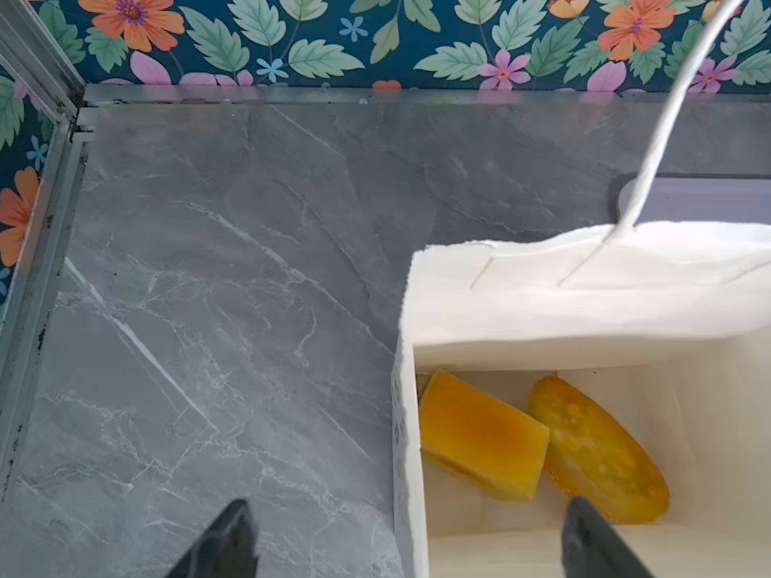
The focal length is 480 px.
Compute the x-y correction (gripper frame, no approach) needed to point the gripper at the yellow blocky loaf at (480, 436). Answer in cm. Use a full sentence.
The gripper should go 4.8 centimetres to the right and 15.6 centimetres down.
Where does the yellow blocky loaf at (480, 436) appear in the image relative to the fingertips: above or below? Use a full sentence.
In the image, the yellow blocky loaf at (480, 436) is above the fingertips.
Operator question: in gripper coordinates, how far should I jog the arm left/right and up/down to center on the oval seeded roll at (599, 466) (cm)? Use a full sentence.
It's 13.5 centimetres to the right and 19.0 centimetres down in the gripper's frame.
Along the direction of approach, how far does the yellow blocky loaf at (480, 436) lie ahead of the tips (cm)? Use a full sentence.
The axial distance from the jaws to the yellow blocky loaf at (480, 436) is 17.0 centimetres.
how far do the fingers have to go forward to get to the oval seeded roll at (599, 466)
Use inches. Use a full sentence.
The forward offset of the oval seeded roll at (599, 466) from the gripper's fingertips along the gripper's pointing direction is 6.9 inches.
